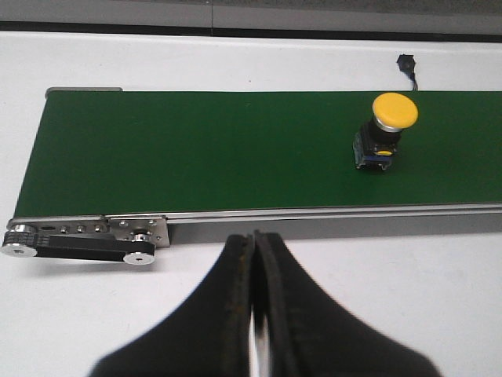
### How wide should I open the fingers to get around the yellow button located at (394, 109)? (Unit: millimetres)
About 37 millimetres

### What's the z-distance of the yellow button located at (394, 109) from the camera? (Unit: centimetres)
About 33.3 centimetres

